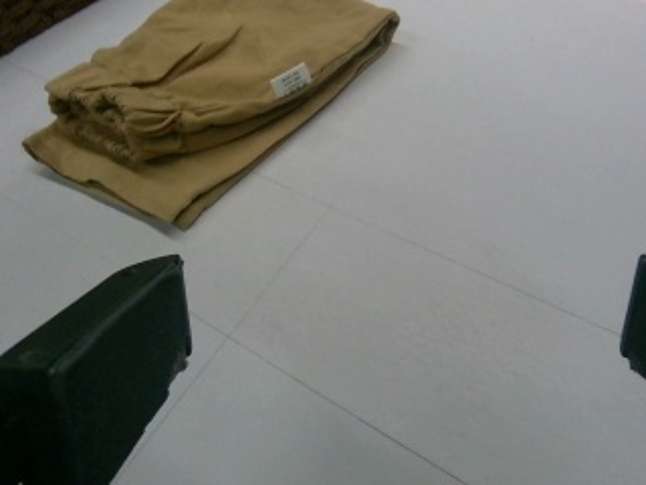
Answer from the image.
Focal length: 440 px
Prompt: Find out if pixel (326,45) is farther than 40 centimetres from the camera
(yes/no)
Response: no

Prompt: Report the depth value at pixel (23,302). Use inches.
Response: It's 9.9 inches away.

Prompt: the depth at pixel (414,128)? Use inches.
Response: 11.3 inches or so.

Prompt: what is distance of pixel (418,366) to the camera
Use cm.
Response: It's about 20.2 centimetres away.

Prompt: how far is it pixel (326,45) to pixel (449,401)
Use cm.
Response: Somewhere around 24.0 centimetres.

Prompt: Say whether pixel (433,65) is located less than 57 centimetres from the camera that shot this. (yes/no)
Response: yes

